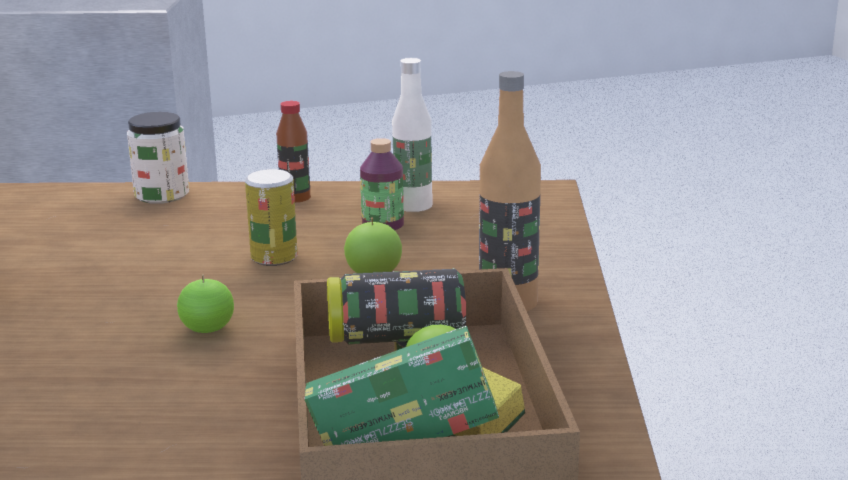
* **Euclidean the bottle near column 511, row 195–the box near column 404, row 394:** 0.4 metres
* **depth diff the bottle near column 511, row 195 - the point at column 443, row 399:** 0.3 metres
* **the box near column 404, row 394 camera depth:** 1.1 metres
